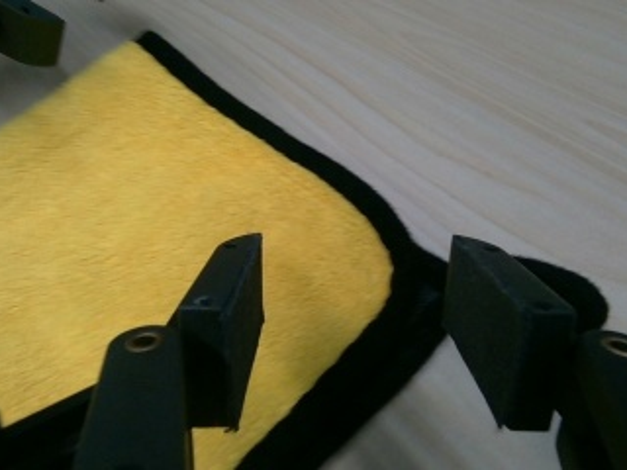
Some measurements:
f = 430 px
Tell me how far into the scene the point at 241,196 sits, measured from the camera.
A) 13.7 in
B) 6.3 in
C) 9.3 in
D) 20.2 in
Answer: B
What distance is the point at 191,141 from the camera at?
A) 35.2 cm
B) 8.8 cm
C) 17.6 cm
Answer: C
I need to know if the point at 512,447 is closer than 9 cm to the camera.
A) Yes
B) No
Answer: B
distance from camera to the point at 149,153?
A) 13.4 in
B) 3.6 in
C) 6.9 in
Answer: C
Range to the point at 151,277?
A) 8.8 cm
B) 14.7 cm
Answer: B
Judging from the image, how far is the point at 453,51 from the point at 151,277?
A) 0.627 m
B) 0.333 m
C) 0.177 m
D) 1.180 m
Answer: C
